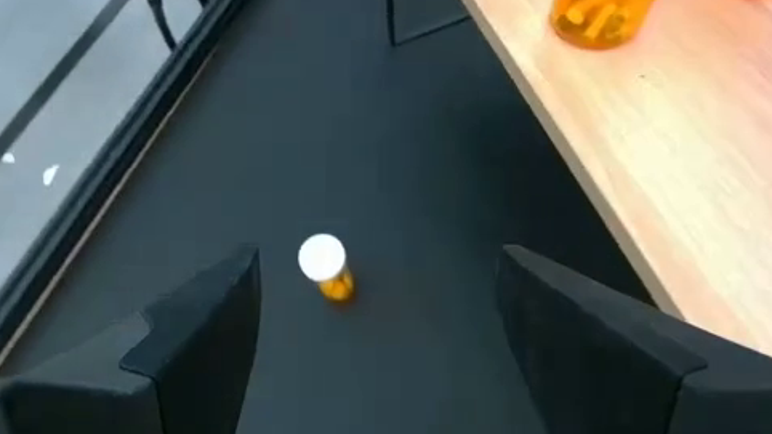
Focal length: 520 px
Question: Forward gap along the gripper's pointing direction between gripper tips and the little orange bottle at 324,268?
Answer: 16 cm

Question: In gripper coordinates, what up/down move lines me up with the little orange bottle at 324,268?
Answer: 9 cm down

